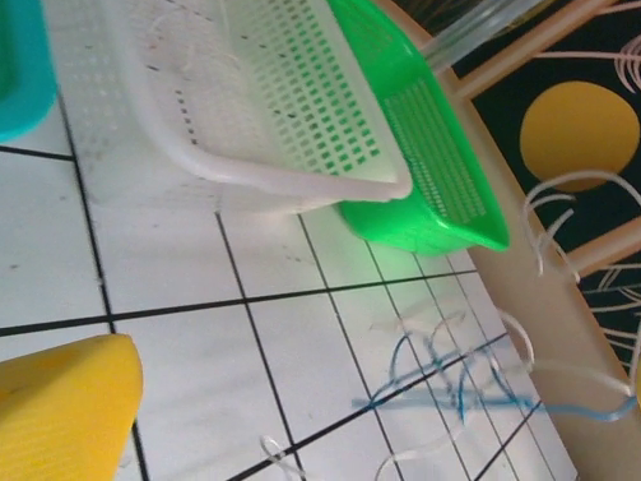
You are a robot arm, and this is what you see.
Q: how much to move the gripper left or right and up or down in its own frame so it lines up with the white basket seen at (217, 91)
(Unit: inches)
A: 5.9 in left; 2.3 in down
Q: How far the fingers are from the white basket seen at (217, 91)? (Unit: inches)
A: 15.8 in
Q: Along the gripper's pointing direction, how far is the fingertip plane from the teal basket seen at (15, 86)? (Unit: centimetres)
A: 9.8 cm
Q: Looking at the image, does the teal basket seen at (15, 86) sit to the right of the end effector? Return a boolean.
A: false
